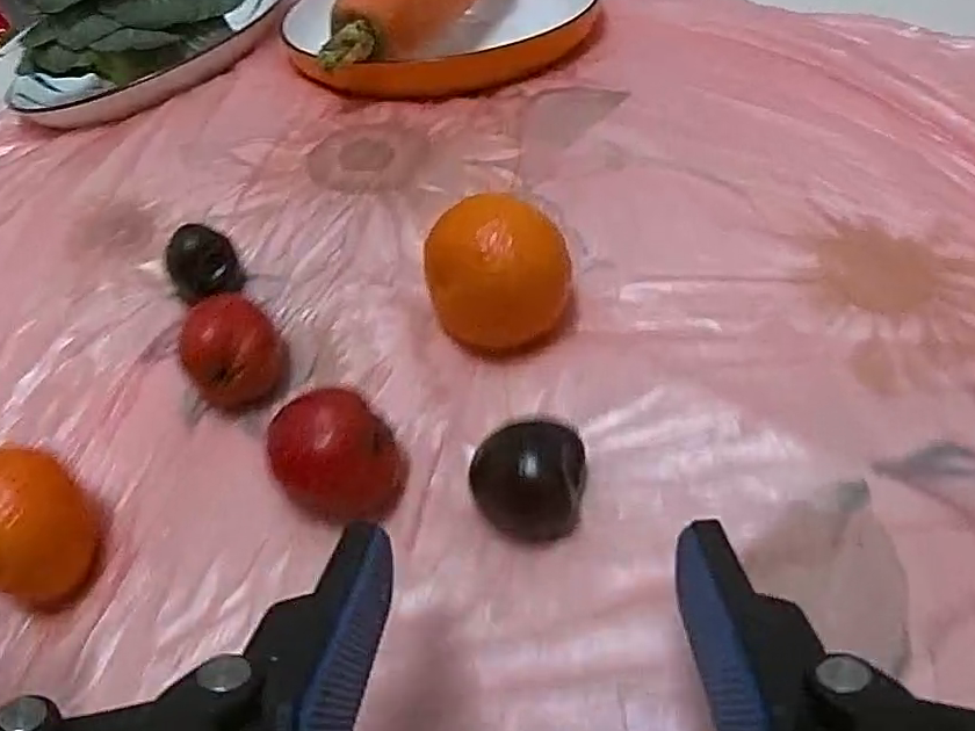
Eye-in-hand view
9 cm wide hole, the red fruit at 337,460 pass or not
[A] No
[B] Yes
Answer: [B]
